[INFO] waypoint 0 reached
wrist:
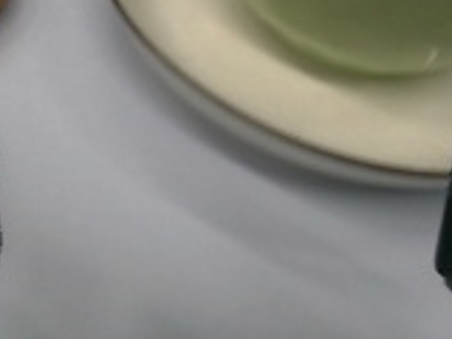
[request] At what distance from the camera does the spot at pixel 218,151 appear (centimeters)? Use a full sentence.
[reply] The estimated depth of the spot at pixel 218,151 from the camera is 20 cm.
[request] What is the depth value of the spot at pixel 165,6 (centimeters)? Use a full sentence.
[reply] The z-distance from the camera to the spot at pixel 165,6 is 22 cm.
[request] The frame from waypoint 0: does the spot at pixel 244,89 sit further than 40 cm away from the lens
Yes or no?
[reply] no
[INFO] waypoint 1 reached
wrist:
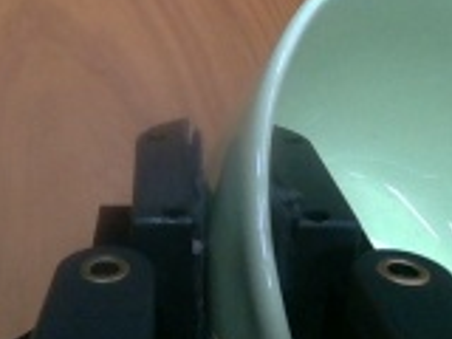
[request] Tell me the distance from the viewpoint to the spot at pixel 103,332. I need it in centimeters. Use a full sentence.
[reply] The z-distance from the camera to the spot at pixel 103,332 is 6 cm.
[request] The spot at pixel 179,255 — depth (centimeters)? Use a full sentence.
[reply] Relative to the camera, the spot at pixel 179,255 sits at a depth of 8 cm.
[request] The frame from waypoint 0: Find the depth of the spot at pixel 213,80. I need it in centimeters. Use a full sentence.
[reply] The distance from the camera to the spot at pixel 213,80 is 20 cm.
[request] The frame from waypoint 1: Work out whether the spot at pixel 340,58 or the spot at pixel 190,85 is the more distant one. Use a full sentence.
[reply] For the spot at pixel 340,58 versus the spot at pixel 190,85, the deeper object is the spot at pixel 190,85.
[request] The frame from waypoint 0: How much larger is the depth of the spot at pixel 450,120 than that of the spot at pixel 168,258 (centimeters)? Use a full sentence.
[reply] The depth of the spot at pixel 450,120 exceeds that of the spot at pixel 168,258 by 4 cm.
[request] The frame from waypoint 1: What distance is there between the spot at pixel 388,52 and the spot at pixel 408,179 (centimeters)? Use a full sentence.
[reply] The real-world distance between the spot at pixel 388,52 and the spot at pixel 408,179 is approximately 4 cm.
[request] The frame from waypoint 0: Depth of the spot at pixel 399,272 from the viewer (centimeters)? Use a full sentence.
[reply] The camera is separated from the spot at pixel 399,272 by 18 cm.
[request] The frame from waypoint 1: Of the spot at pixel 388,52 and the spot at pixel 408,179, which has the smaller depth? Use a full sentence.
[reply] Looking at the spot at pixel 388,52 and the spot at pixel 408,179, what sits nearer the lens is the spot at pixel 388,52.
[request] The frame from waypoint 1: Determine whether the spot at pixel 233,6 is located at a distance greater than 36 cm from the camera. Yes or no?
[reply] no
